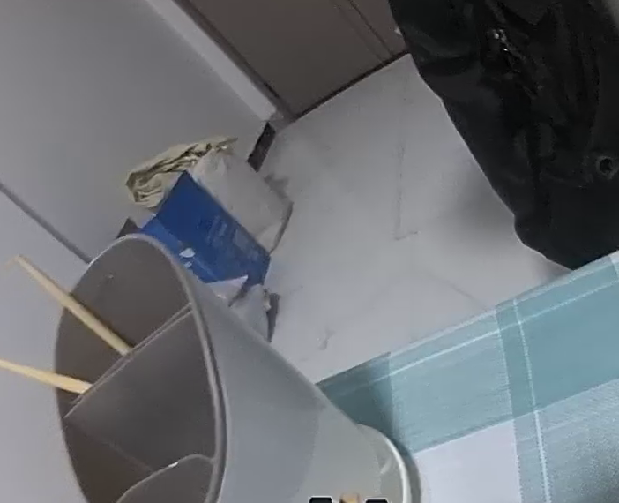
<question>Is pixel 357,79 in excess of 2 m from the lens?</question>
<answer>Yes.</answer>
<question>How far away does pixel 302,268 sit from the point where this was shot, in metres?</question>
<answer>1.49 m.</answer>
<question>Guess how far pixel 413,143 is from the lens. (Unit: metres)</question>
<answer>1.61 m.</answer>
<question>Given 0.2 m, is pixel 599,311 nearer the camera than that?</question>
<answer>No.</answer>
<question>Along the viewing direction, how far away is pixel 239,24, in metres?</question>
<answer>2.43 m.</answer>
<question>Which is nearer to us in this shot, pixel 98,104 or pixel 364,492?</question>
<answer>Pixel 364,492.</answer>
